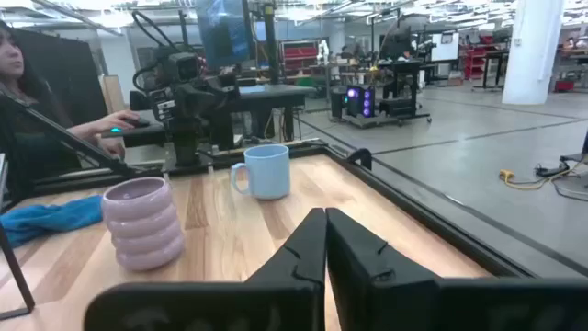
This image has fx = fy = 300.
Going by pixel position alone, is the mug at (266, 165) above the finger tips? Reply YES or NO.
YES.
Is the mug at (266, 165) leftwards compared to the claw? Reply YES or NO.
YES.
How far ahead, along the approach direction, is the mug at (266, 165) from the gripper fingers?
The mug at (266, 165): 41.5 centimeters.
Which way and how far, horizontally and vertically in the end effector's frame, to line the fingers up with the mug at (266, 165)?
It's 6.4 centimeters to the left and 13.3 centimeters down in the gripper's frame.
